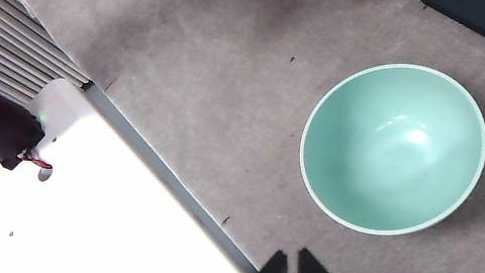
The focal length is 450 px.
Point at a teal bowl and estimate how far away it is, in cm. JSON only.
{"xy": [393, 147], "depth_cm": 34.8}
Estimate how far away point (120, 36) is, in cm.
51.2
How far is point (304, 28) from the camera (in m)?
0.422
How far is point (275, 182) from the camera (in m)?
0.377
